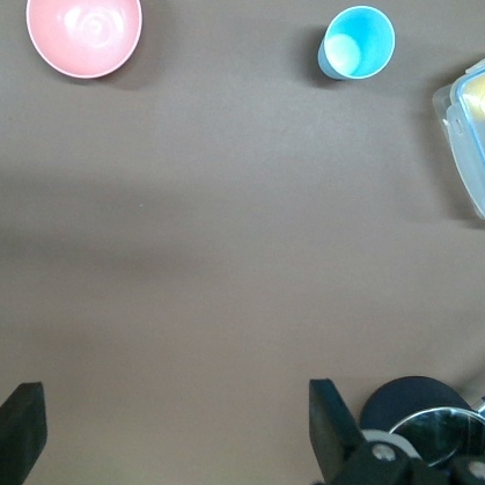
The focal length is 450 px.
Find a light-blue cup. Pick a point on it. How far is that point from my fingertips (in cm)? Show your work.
Where the fingertips would meet: pixel (179, 386), depth: about 16.4 cm
Light-blue cup: pixel (359, 41), depth: about 54.7 cm
Forward = object depth - fingertip depth = 54.7 - 16.4 = 38.3 cm
Right of the fingertips: about 19.6 cm
Down from the fingertips: about -28.3 cm
Distance = sqrt(forward^2 + right^2 + down^2) = sqrt(38.3^2 + 19.6^2 + (-28.3)^2) = 51.5 cm
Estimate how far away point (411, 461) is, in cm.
10.2
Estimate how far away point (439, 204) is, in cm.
59.4
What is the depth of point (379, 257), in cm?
60.9
